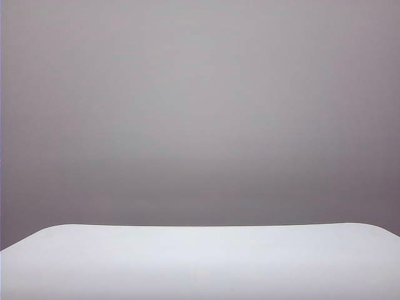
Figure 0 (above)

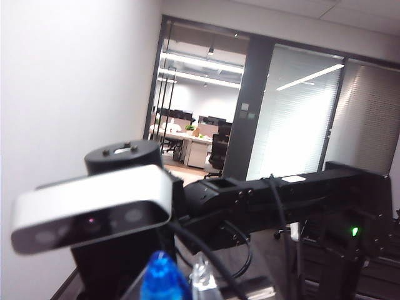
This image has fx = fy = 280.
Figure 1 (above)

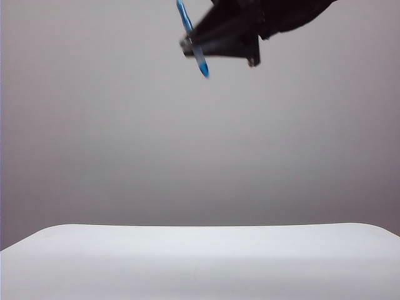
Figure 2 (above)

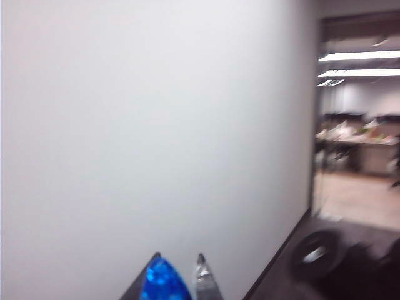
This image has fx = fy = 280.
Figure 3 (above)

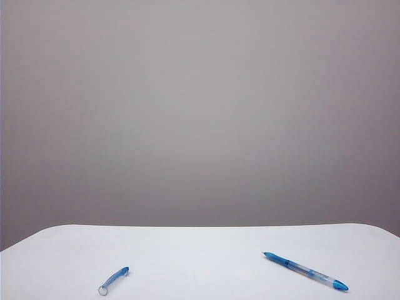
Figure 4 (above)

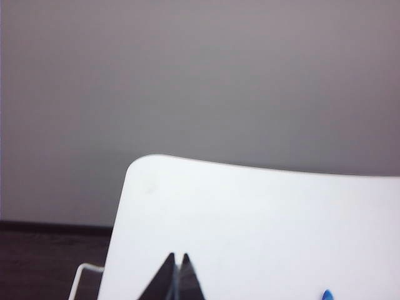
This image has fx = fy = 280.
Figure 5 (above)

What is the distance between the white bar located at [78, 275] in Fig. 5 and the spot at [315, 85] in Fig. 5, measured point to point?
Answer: about 0.70 m
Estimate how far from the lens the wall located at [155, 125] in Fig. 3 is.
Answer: about 0.90 m
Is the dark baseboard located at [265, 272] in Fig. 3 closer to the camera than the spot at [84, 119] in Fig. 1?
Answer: nope
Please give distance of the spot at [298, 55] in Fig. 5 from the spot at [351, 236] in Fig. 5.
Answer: about 0.49 m
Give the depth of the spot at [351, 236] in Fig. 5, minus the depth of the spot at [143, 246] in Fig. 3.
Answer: -0.51 m
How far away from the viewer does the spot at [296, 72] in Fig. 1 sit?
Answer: about 3.43 m
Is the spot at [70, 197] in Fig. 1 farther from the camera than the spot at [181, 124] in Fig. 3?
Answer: nope
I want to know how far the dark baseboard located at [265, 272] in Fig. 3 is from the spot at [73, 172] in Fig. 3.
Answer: about 1.64 m
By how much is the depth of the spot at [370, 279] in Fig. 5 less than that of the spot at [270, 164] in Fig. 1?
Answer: 3.26 m
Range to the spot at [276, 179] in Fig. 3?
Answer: about 1.95 m
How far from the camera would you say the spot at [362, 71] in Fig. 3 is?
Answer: about 3.42 m
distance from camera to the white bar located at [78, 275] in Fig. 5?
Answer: about 0.32 m
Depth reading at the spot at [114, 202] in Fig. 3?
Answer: about 0.79 m
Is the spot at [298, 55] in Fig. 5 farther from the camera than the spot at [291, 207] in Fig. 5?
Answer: yep
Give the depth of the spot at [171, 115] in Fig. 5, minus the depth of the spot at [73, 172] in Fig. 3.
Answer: 0.13 m
